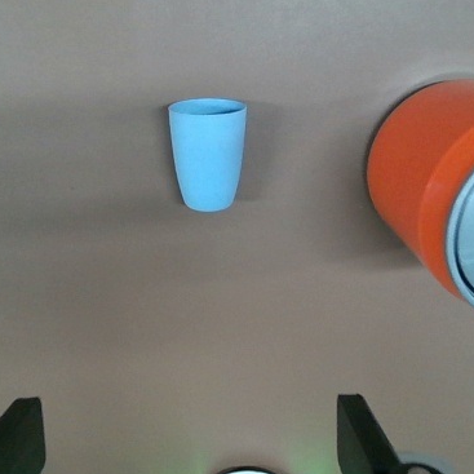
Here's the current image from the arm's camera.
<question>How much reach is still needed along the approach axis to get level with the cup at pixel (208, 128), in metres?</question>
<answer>approx. 0.32 metres</answer>
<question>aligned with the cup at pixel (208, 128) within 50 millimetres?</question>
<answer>no</answer>
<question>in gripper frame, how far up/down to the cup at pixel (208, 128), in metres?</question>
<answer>up by 0.11 metres</answer>
